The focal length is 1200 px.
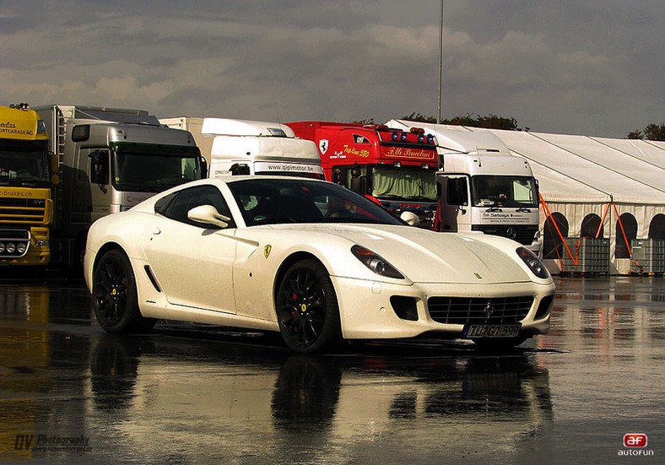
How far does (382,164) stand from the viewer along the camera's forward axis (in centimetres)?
2725

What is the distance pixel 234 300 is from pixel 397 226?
1533mm

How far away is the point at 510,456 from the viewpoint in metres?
5.38

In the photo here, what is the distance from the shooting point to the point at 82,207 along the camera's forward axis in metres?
25.1

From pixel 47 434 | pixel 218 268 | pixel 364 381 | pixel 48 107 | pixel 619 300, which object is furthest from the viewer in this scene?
pixel 48 107

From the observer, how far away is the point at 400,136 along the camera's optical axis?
27859 millimetres

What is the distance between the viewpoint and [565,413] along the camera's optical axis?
6562 millimetres

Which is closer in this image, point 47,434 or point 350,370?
point 47,434

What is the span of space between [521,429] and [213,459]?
167 cm

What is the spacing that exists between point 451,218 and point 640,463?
2453 cm

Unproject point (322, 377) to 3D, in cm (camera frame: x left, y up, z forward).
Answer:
(6, -96, 793)

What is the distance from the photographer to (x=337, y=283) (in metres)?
8.88

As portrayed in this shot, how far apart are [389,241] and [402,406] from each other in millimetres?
2649

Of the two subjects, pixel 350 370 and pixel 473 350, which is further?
pixel 473 350

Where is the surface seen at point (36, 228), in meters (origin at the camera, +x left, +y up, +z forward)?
(5.70, 0.08, 23.19)

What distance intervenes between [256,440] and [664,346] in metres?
5.87

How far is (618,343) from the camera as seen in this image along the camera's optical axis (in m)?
10.7

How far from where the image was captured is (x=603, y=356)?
9555 millimetres

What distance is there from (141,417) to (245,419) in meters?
0.55

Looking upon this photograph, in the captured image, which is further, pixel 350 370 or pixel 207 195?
pixel 207 195

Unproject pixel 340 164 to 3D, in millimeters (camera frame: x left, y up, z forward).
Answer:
(-185, 1579, 27812)

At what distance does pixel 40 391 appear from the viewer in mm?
7184

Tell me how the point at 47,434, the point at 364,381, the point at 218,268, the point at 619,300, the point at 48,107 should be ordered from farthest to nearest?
the point at 48,107
the point at 619,300
the point at 218,268
the point at 364,381
the point at 47,434
